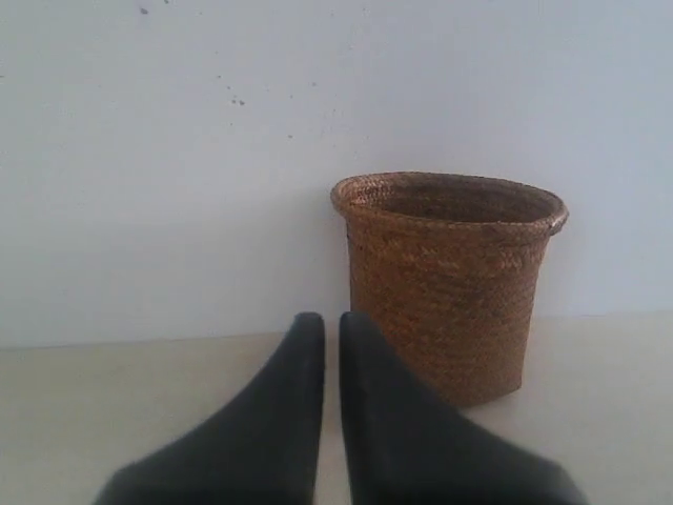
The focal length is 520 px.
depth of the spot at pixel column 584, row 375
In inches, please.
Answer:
approx. 26.5in
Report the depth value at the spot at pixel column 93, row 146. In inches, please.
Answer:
approx. 23.9in
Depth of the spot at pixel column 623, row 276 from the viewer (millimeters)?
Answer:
approx. 831mm
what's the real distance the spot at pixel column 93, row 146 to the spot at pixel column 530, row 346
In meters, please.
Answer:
approx. 0.634m
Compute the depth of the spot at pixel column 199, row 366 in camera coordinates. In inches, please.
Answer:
approx. 25.3in
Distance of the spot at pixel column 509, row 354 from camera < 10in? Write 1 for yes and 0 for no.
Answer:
0
